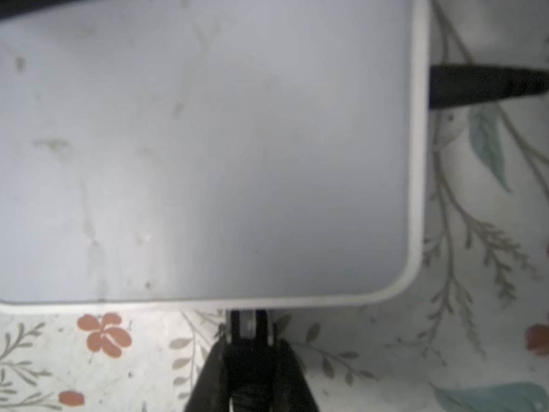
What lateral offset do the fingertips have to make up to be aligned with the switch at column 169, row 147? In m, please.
0.016 m left, more or less.
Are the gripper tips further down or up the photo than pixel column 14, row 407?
In the photo, the gripper tips appear further up.
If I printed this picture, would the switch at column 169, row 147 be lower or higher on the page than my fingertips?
The switch at column 169, row 147 is higher in the picture.
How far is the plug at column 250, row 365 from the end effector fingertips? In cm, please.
Estimated at 1.7 cm.
